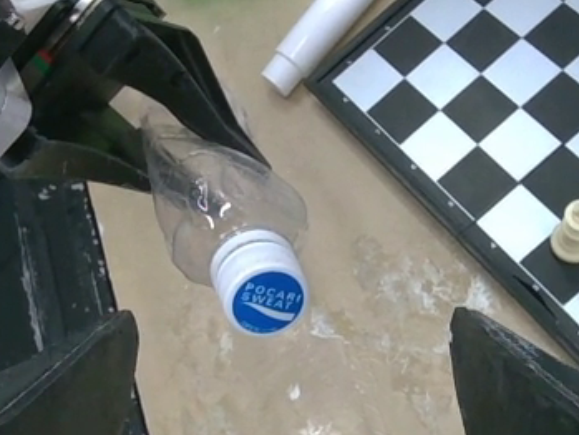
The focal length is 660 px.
**How big is the gap between the gripper tips and the white cap at pixel (256,273)?**
~0.063 meters

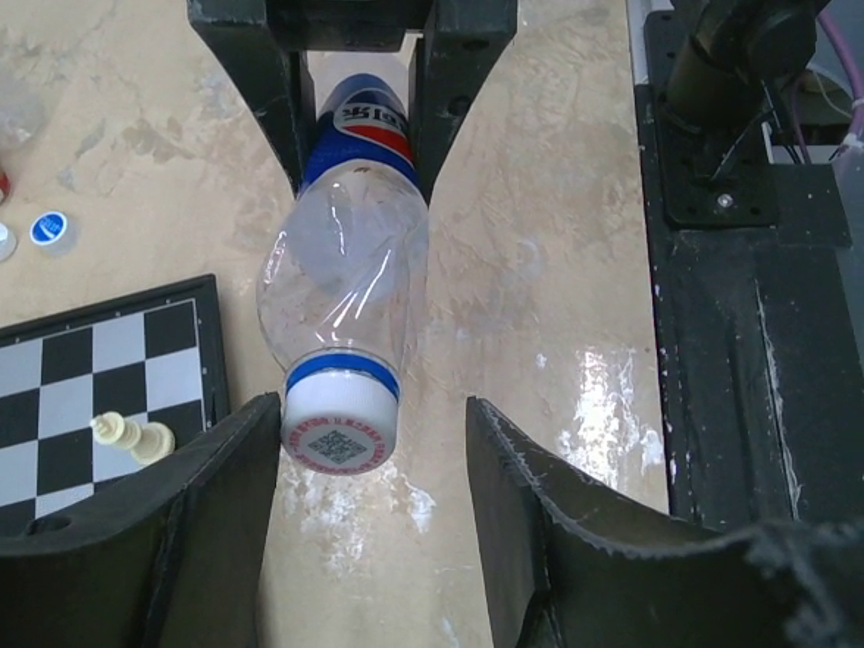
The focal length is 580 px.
**How big is the gap between the gripper tips and the white cap at pixel (340,420)?**
~0.014 meters

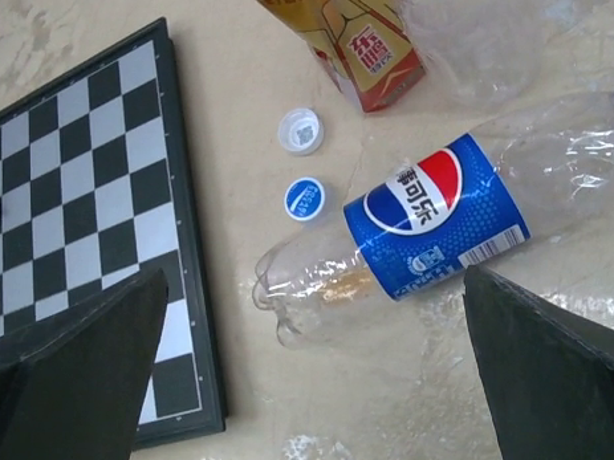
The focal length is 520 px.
**How big is the gap between the gripper tips and the chessboard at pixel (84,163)?**
~0.331 meters

